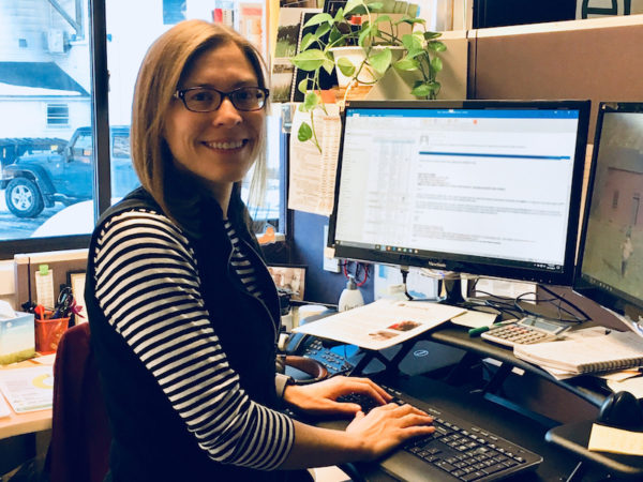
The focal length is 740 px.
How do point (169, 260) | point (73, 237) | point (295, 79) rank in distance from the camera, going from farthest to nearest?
point (73, 237) → point (295, 79) → point (169, 260)

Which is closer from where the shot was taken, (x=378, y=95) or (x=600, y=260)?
(x=600, y=260)

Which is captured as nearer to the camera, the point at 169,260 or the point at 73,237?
the point at 169,260

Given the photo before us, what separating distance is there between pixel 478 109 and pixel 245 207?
485 mm

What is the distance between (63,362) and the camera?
146 cm

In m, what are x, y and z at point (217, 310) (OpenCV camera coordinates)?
(-0.15, 0.10, 1.08)

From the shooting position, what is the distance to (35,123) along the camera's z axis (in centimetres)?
265

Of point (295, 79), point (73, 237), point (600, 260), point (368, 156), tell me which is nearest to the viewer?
point (600, 260)

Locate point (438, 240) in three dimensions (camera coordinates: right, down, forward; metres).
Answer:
(0.24, 0.00, 1.48)

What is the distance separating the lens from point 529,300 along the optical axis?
5.41 feet

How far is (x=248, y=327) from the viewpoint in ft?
3.68

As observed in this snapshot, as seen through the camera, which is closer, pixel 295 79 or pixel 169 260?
pixel 169 260

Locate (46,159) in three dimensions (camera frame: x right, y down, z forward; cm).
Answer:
(-102, -30, 273)

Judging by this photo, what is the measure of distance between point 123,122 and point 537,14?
154 cm

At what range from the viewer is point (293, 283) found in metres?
2.37

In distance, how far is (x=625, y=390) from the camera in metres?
1.05

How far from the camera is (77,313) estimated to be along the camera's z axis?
211 cm

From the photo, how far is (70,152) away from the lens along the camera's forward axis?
2697 mm

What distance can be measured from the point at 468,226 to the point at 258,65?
512 millimetres

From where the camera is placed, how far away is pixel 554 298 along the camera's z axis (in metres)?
1.62

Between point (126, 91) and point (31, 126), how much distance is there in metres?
0.36

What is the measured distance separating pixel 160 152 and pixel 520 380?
1017mm

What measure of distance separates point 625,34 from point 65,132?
77.4 inches
